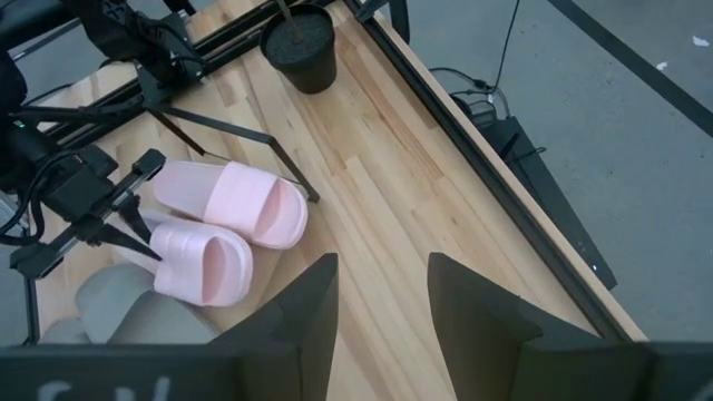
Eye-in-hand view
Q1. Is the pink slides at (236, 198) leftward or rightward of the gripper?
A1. left

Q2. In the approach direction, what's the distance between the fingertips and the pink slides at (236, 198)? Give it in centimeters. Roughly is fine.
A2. 35 cm

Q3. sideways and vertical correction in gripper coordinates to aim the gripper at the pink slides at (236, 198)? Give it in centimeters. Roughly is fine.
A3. left by 16 cm; down by 11 cm

